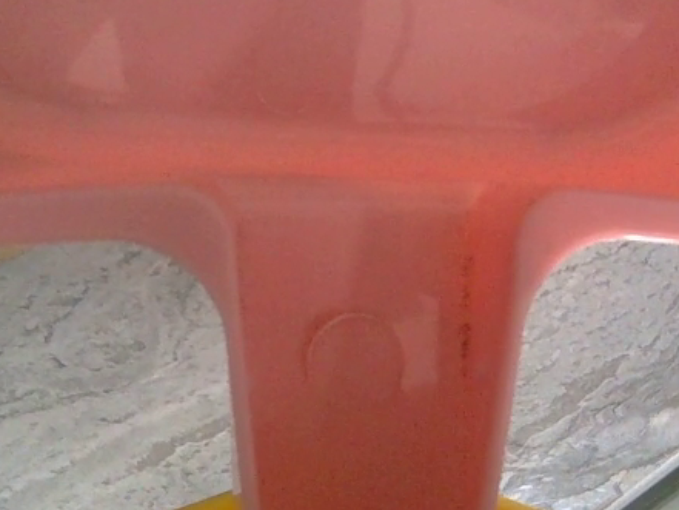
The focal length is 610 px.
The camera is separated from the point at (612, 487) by 0.177 metres.
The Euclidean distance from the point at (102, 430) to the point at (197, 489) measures 0.029 metres.
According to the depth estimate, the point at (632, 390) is 0.156 metres from the camera.
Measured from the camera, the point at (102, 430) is 0.127 metres away.
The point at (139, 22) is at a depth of 0.080 metres.
